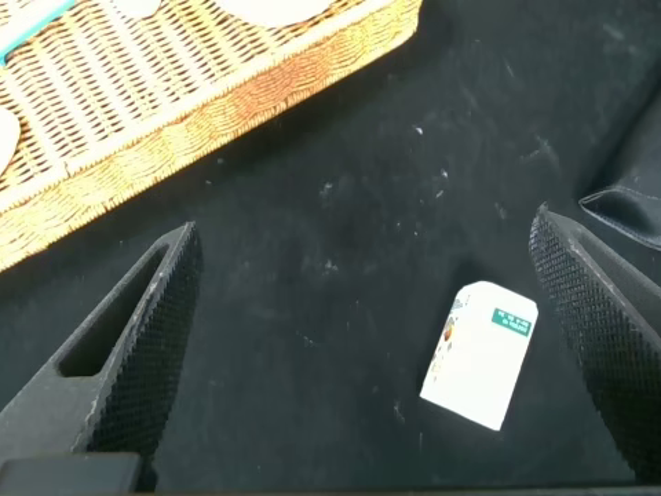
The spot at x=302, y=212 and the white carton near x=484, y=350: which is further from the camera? The spot at x=302, y=212
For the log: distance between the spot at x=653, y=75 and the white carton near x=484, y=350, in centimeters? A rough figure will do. 27 cm
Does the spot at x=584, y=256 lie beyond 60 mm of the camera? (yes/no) Yes
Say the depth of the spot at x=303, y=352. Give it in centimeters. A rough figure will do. 29 cm
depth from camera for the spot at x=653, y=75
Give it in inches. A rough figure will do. 14 in
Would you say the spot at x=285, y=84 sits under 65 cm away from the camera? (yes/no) Yes
